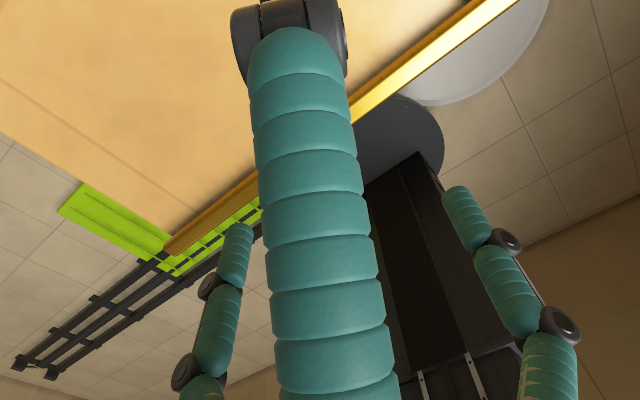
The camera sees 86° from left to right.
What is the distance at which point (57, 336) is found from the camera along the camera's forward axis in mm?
2010

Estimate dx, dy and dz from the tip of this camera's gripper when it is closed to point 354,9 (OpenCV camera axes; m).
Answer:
(0.016, -0.107, 0.052)

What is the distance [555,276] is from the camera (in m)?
1.58

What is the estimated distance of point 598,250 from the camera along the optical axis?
152.4cm

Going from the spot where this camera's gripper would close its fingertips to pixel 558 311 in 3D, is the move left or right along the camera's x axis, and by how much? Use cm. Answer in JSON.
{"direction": "right", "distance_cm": 8.2}

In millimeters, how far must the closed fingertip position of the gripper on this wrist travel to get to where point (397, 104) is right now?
848

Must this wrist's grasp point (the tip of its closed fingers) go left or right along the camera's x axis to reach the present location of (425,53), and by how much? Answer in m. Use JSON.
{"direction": "right", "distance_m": 0.064}

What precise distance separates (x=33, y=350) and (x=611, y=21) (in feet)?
10.63

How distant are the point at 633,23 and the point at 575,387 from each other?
4.842 feet

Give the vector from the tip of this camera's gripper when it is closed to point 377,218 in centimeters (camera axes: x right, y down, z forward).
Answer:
(16.0, 7.3, 82.2)

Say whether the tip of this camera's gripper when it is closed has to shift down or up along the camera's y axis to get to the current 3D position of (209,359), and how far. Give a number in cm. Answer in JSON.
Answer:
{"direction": "down", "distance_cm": 8.4}

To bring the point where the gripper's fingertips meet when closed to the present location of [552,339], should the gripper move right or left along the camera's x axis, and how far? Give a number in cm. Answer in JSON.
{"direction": "right", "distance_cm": 7.4}

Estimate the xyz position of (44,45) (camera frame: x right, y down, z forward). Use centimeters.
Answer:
(-18.7, -10.5, 23.2)

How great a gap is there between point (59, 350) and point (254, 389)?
1.26 meters

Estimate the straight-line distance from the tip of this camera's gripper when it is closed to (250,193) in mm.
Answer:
145

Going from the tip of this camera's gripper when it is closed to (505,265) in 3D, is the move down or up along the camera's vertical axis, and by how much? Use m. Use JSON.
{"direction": "down", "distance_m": 0.047}

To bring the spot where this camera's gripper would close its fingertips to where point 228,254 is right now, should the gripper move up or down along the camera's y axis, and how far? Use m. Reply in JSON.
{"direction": "down", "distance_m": 0.048}

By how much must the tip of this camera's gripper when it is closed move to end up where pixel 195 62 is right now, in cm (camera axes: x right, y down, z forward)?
(-9.6, -7.8, 6.9)

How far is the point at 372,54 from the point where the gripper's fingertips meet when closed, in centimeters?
11.5

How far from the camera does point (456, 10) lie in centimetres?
23.0
